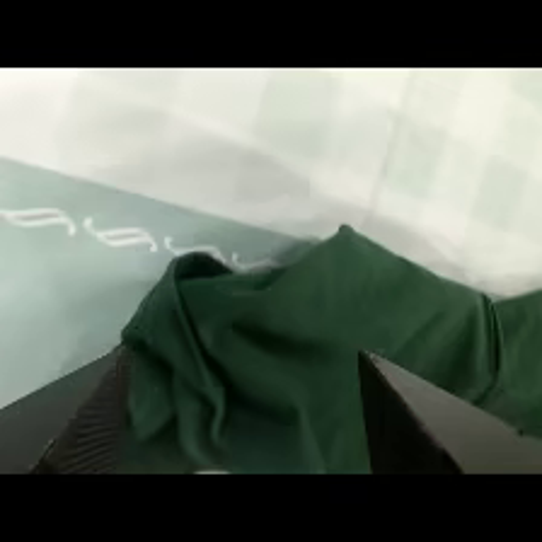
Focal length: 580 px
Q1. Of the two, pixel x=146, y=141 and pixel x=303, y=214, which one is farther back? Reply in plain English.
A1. Pixel x=303, y=214 is more distant.

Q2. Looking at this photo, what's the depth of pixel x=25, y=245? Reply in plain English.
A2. The camera is 0.22 meters from pixel x=25, y=245.

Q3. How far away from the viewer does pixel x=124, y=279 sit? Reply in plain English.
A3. 0.25 meters or so.

